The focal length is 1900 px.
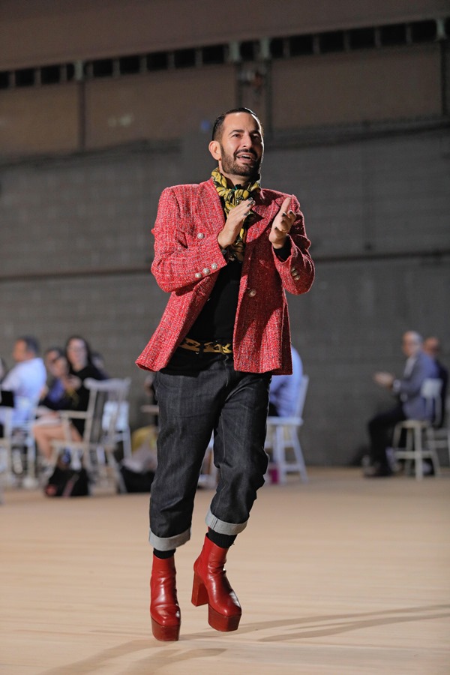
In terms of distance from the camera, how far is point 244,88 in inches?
757

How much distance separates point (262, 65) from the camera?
62.7 feet

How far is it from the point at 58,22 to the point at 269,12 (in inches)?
102

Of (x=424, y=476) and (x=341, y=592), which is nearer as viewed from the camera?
(x=341, y=592)

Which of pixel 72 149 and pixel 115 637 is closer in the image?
pixel 115 637

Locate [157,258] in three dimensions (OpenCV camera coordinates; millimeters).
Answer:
(-142, -167, 4012)

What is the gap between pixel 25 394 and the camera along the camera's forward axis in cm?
1471

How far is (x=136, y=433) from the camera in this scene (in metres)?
18.5

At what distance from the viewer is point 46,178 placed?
810 inches

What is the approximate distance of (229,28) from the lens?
19.1 meters

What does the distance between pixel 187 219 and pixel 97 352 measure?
52.4 feet

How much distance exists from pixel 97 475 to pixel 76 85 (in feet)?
20.6

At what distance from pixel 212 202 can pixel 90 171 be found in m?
16.3

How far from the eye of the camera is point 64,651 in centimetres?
371

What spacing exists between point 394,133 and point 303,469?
4.84 meters

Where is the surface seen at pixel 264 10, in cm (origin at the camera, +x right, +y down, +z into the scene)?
(40, -328, 1902)

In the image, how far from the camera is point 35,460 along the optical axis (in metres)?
18.8

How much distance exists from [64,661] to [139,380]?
16123 millimetres

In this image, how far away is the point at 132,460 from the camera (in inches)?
524

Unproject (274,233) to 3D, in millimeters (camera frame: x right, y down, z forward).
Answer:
(101, -214, 3902)

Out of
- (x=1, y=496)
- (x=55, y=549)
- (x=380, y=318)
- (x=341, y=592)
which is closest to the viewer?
(x=341, y=592)

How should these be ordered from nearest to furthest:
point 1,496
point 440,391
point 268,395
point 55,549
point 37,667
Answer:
point 37,667
point 268,395
point 55,549
point 1,496
point 440,391

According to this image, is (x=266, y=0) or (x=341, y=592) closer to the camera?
(x=341, y=592)
